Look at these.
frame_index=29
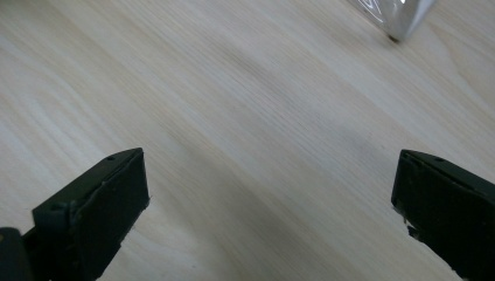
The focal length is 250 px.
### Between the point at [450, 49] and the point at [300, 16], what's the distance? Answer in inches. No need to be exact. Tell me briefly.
~4 inches

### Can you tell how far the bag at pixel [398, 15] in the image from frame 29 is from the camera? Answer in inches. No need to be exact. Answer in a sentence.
It's roughly 6 inches from the lens.

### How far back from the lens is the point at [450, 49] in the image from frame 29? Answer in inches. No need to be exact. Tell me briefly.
6 inches from the camera.

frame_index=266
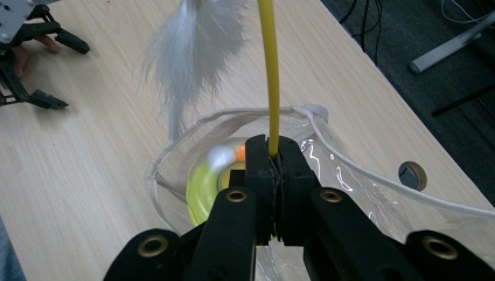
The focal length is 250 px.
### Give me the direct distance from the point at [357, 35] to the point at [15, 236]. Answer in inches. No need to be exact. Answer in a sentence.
That's roughly 58 inches.

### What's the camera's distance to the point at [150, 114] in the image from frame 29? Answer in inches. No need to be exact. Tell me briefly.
About 6 inches.

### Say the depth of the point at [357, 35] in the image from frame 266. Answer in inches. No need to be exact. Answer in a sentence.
It's roughly 51 inches from the lens.

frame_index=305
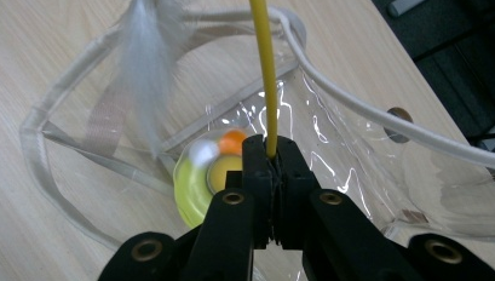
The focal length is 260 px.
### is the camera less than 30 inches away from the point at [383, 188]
yes

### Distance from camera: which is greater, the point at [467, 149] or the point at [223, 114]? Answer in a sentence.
It would be the point at [223, 114].

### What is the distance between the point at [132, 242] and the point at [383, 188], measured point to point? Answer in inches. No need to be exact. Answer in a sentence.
My estimate is 14 inches.

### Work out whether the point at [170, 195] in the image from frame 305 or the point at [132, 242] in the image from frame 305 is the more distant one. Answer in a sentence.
The point at [170, 195] in the image from frame 305 is further away.

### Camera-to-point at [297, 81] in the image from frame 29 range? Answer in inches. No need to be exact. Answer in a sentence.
It's about 6 inches away.

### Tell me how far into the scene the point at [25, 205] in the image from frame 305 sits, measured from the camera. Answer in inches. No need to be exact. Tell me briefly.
Looks like 9 inches.

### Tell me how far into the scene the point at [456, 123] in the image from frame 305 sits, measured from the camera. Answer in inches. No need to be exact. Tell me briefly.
48 inches from the camera.

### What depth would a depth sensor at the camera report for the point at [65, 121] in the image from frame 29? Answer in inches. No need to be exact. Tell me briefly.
Approximately 6 inches.

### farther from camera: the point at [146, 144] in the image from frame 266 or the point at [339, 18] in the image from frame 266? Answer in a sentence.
That would be the point at [339, 18] in the image from frame 266.

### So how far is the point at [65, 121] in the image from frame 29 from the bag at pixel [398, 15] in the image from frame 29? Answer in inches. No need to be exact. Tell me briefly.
About 8 inches.

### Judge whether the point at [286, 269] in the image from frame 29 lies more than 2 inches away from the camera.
yes

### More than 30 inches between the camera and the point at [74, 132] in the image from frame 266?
no

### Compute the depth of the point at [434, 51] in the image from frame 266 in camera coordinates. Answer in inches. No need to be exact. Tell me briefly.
Approximately 49 inches.

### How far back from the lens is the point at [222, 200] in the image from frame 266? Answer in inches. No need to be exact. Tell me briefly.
Looks like 3 inches.

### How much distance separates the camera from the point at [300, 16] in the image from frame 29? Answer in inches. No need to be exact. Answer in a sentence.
That's 6 inches.

